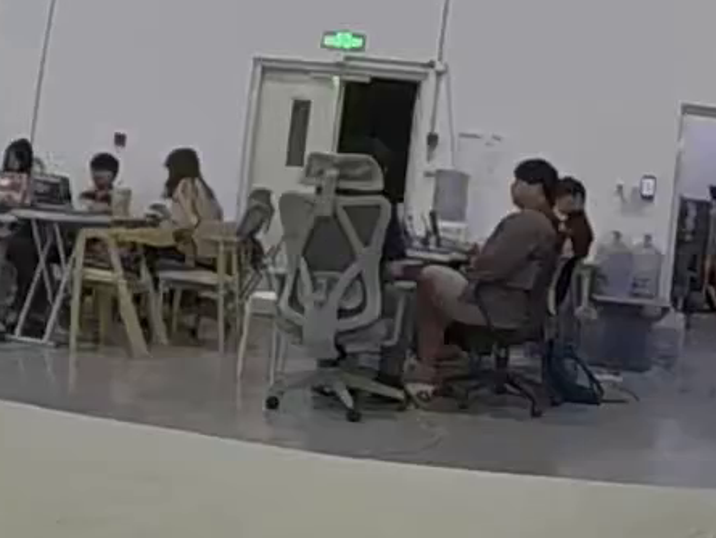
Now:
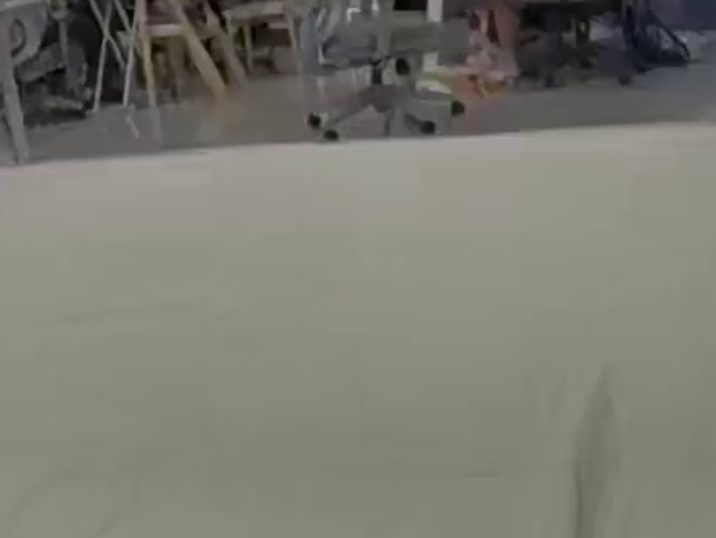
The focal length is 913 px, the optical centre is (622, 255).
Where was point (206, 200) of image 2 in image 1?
[116, 473]
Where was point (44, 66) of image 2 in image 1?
out of view
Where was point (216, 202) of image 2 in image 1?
[125, 478]
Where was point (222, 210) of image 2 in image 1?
[130, 488]
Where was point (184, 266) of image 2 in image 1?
out of view
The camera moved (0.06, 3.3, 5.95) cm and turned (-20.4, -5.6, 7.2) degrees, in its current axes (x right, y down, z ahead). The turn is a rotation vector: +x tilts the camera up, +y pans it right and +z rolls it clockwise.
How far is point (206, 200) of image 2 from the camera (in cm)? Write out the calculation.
In image 1: (116, 473)
Lens distortion: too large to triangulate
Depth by eye ≈ 115.4 cm
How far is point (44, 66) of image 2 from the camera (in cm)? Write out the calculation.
In image 1: out of view, so can't triangulate
Depth by eye ≈ 438.1 cm
